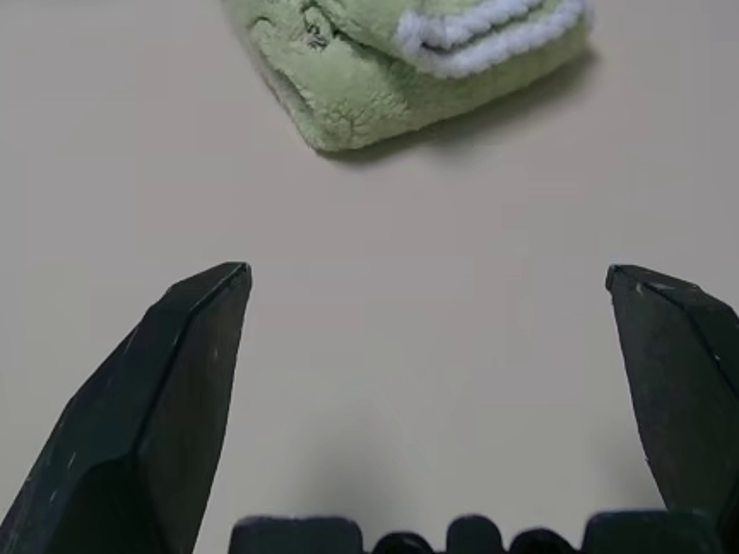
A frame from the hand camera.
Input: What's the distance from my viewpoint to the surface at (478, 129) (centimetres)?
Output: 26
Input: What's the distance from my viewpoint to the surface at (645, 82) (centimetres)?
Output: 29
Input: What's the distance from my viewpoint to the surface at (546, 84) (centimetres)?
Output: 29
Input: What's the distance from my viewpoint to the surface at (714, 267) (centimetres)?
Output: 23
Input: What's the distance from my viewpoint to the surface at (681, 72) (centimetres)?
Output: 30
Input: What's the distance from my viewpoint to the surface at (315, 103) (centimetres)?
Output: 24
